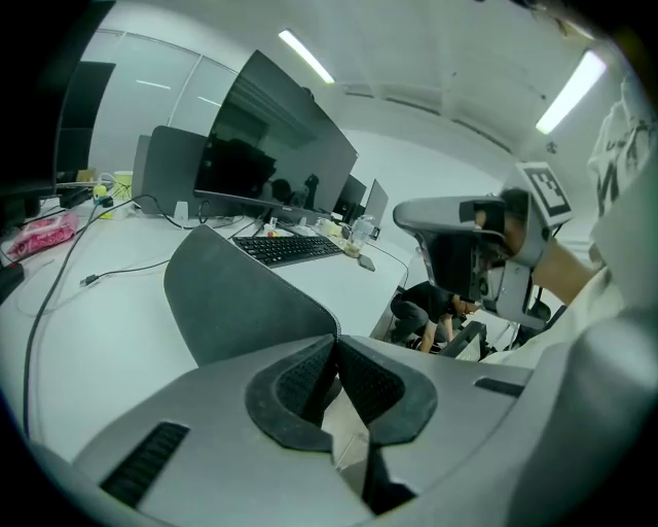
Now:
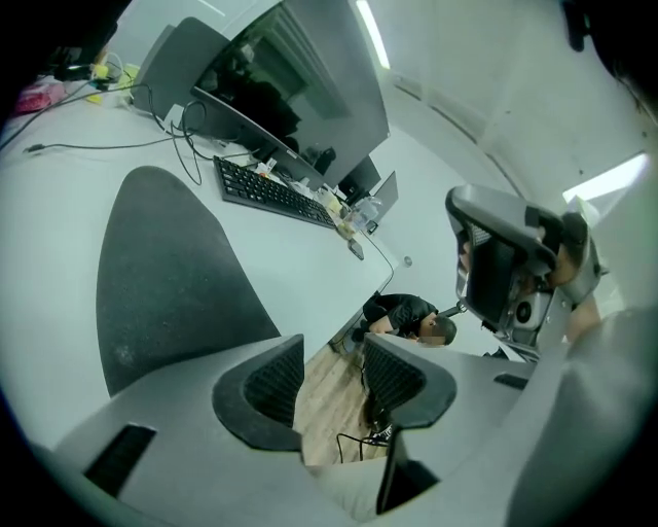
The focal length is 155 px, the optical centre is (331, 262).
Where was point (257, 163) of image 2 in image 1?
[262, 225]
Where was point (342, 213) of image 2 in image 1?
[344, 233]
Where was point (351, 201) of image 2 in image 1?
[347, 218]
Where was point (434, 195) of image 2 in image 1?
[420, 179]
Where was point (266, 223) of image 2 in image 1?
[292, 275]
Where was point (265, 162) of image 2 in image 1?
[268, 221]
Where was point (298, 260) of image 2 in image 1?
[324, 294]
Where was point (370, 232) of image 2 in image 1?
[375, 237]
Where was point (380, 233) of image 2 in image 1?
[385, 234]
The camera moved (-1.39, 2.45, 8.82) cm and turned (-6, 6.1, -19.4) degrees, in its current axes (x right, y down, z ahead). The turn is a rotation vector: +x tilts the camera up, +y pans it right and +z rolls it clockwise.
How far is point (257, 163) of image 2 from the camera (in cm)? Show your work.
Same point in image 1: (262, 225)
Lens distortion: too large to triangulate
Depth ≈ 38.1 cm
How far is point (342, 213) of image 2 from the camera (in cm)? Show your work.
Same point in image 1: (344, 233)
Lens distortion: small
With the camera's turn undone = (344, 233) rotated by (6, -6.1, 19.4) degrees = (340, 220)
Disparity in y = 220 - 213 = 7 px, too small to triangulate
Depth ≈ 91.8 cm
